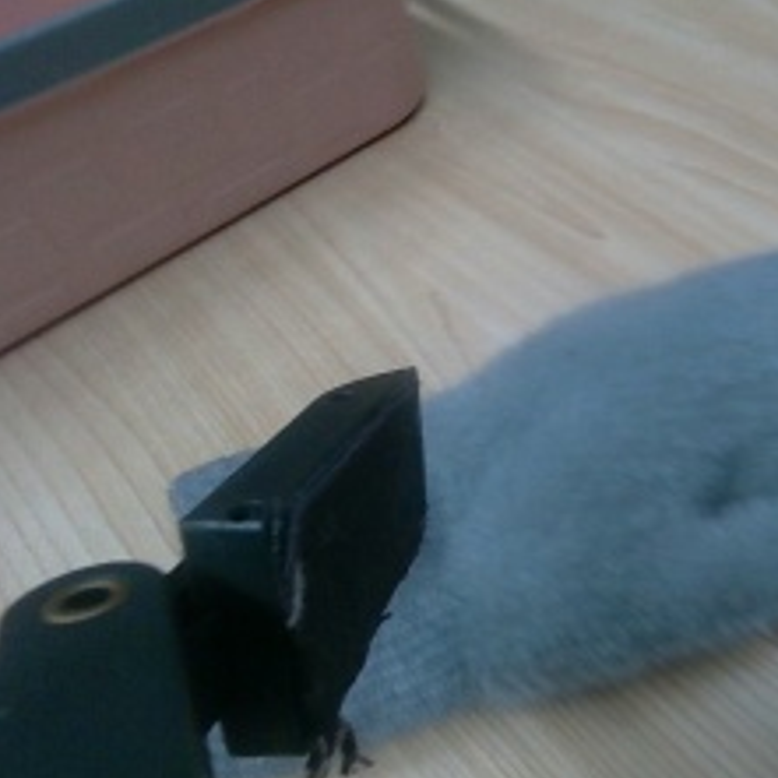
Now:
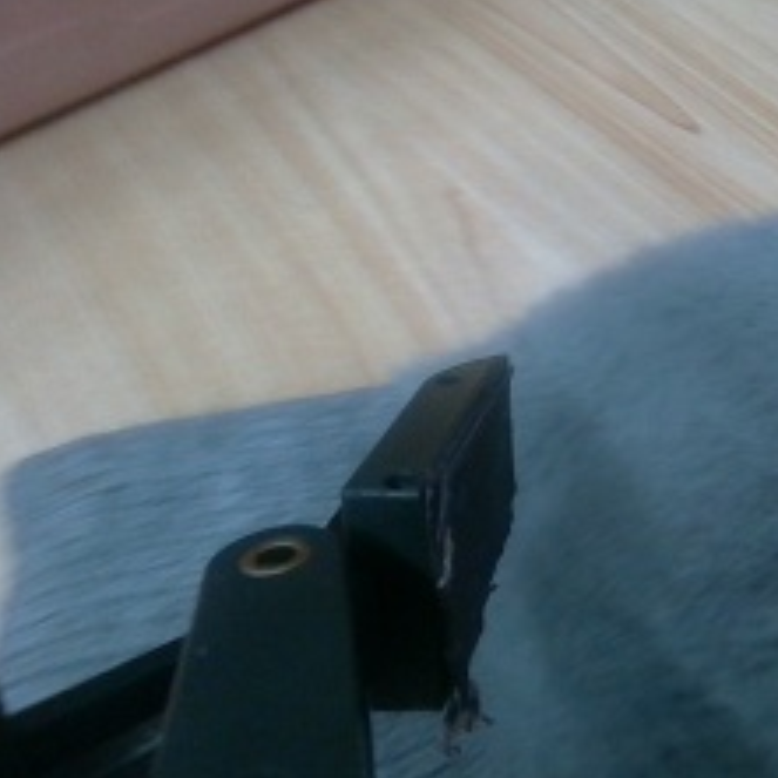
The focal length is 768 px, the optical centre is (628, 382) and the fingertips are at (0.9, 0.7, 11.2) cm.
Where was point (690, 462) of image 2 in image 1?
[585, 461]
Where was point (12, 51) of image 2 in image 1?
[132, 226]
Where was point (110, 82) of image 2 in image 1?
[192, 240]
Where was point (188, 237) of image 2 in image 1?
[254, 339]
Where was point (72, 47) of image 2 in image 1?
[169, 219]
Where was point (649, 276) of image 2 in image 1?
[557, 332]
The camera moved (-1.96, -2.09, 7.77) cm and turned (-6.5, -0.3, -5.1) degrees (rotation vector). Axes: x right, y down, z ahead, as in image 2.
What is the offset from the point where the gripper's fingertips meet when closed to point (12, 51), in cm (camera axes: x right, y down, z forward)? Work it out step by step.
In image 1: (132, 226)
Lens distortion: small
With the camera's turn undone = (132, 226) rotated by (6.5, 0.3, 5.1) degrees = (141, 88)
Parallax in x = 141 − 12 = 129 px
Pixels from centre = 141 − 628 = -487 px
Depth = (focal length × move right − pixels from centre × move ahead) / parallax = (768 × (-1.96) − (-487) × 7.77) / 129 = (-1505.28 − (-3783.99)) / 129 = 2278.71 / 129 = 17.7 cm
Right of the camera ≈ -14.4 cm
Down from the camera ≈ -7.7 cm
Offset = (right, down, depth) − fingertips = (-14.4, -7.7, 17.7) − (0.9, 0.7, 11.2) = (-15.3, -8.4, 6.5) cm
Between the fingers? no
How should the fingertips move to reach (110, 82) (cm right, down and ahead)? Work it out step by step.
In image 1: (192, 240)
Lens distortion: small
With the camera's turn undone = (192, 240) rotated by (6.5, 0.3, 5.1) degrees = (203, 109)
Parallax in x = 203 − 110 = 93 px
Pixels from centre = 203 − 628 = -425 px
Depth = (focal length × move right − pixels from centre × move ahead) / parallax = (768 × (-1.96) − (-425) × 7.77) / 93 = (-1505.28 − (-3302.25)) / 93 = 1796.97 / 93 = 19.3 cm
Right of the camera ≈ -13.2 cm
Down from the camera ≈ -7.6 cm
Offset = (right, down, depth) − fingertips = (-13.2, -7.6, 19.3) − (0.9, 0.7, 11.2) = (-14.1, -8.3, 8.1) cm
Between the fingers? no
